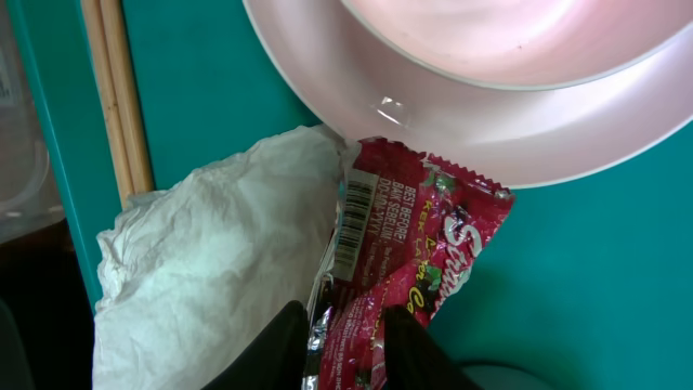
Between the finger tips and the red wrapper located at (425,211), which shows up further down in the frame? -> the finger tips
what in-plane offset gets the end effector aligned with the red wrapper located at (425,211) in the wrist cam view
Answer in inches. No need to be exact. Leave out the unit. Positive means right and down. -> (1, -1)
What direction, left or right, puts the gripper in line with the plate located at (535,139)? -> right
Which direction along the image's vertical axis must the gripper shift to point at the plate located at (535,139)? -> up
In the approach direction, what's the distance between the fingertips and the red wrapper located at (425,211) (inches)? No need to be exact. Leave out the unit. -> 1
